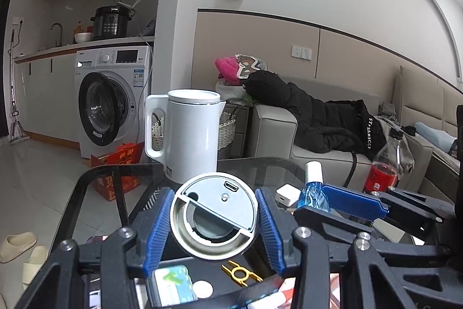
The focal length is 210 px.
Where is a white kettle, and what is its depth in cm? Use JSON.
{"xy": [192, 112], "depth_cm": 46.5}
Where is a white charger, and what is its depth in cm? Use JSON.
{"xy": [287, 194], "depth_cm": 46.6}
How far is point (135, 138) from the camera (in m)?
1.288
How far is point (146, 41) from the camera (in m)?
1.146
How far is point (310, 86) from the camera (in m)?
1.568
